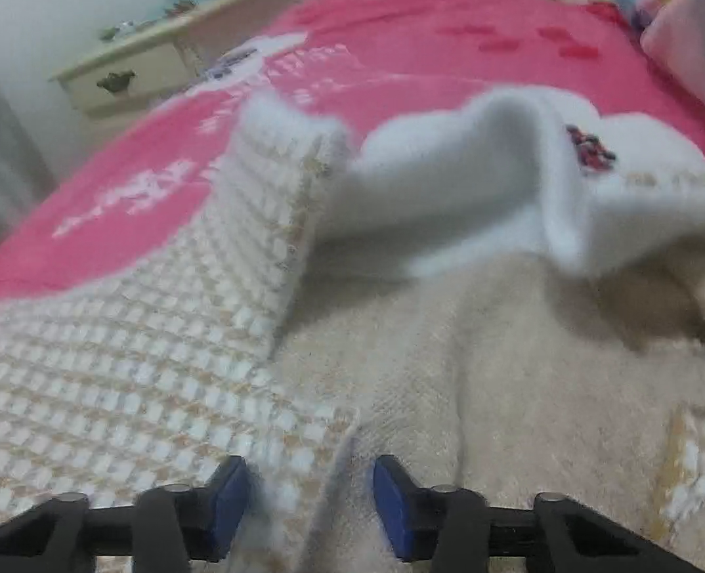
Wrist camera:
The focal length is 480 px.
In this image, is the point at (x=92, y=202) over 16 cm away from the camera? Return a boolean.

True

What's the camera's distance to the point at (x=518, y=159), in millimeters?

From where the picture was taken, the point at (x=518, y=159) is about 195 mm away.

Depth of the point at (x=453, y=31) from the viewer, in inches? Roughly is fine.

The z-distance from the camera to the point at (x=453, y=31) is 20 in.

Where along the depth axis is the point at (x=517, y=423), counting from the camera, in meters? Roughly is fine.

Seen from the camera, the point at (x=517, y=423) lies at a depth of 0.16 m.

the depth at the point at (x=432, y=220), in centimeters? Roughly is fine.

The distance between the lens and the point at (x=432, y=220) is 22 cm.

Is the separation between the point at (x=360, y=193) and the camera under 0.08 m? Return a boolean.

False

